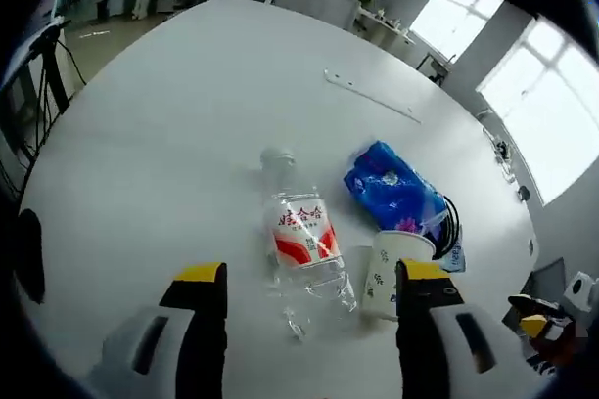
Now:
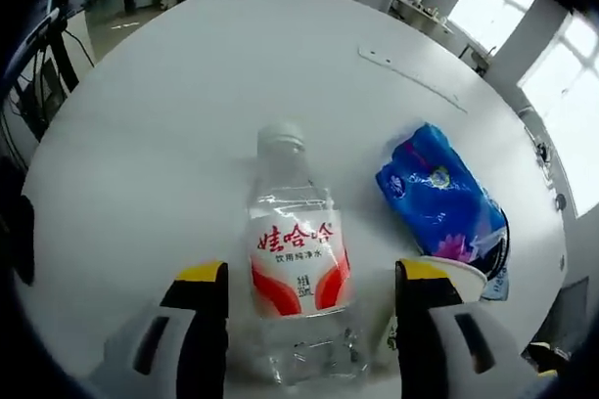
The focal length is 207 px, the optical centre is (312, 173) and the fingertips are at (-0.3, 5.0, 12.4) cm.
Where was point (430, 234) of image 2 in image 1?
[387, 218]
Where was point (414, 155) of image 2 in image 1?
[371, 164]
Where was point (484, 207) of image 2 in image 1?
[428, 196]
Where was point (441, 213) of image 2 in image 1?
[394, 203]
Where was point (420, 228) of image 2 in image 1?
[379, 214]
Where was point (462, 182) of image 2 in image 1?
[408, 179]
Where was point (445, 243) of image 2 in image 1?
[400, 224]
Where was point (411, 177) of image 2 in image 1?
[369, 178]
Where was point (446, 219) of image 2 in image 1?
[398, 207]
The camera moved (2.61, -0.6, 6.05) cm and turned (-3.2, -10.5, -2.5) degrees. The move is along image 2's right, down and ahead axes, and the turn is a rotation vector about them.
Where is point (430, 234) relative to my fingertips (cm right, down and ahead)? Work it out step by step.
In image 1: (387, 218)
Lens distortion: too large to triangulate
Estimated depth ≈ 14.3 cm
Right of the camera ≈ 9.6 cm
Down from the camera ≈ 4.9 cm
Offset = (right, down, depth) - fingertips = (9.6, 4.9, 14.3) - (-0.3, 5.0, 12.4) = (9.9, -0.1, 1.9) cm
Between the fingers? no
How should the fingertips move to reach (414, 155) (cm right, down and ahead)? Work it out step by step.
In image 1: (371, 164)
Lens distortion: small
Corrected for the turn = (371, 164) rotated by (3.2, 10.5, 2.5) degrees = (416, 155)
Parallax in x = 416 - 414 = 2 px, too small to triangulate
Estimated depth ≈ 14.6 cm
Right of the camera ≈ 7.9 cm
Down from the camera ≈ -1.4 cm
Offset = (right, down, depth) - fingertips = (7.9, -1.4, 14.6) - (-0.3, 5.0, 12.4) = (8.2, -6.4, 2.2) cm
Between the fingers? no
